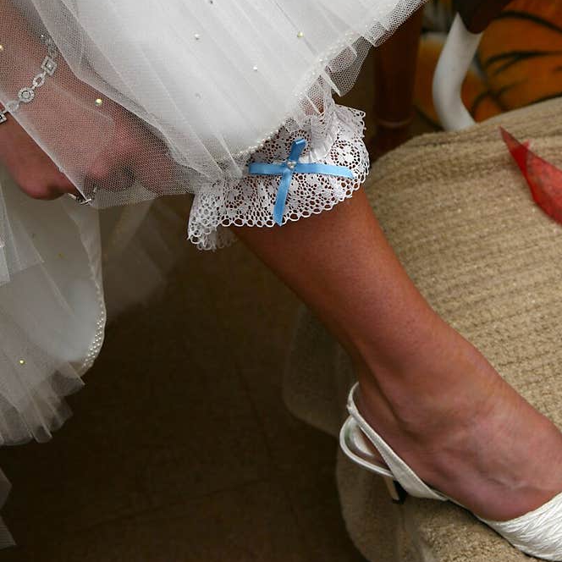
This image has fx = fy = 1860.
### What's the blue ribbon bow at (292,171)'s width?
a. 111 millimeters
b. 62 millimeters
b

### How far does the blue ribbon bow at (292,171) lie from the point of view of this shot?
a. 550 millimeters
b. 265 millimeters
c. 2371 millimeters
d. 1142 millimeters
d

